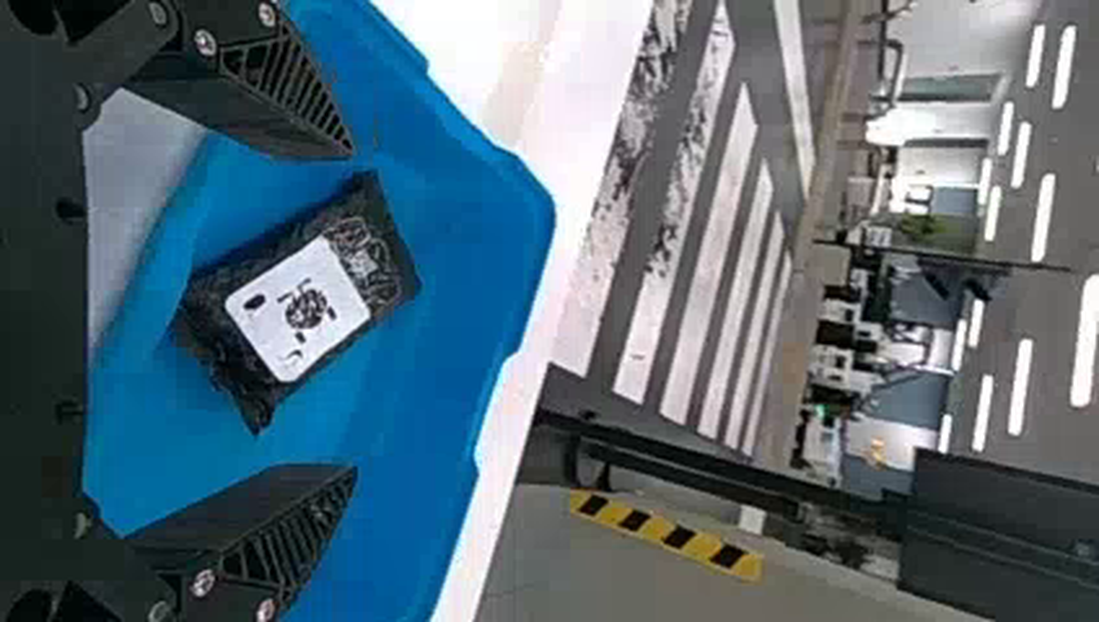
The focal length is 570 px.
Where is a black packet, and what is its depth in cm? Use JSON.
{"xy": [289, 301], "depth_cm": 29.4}
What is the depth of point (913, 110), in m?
8.022
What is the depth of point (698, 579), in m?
2.082
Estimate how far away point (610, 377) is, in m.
2.586
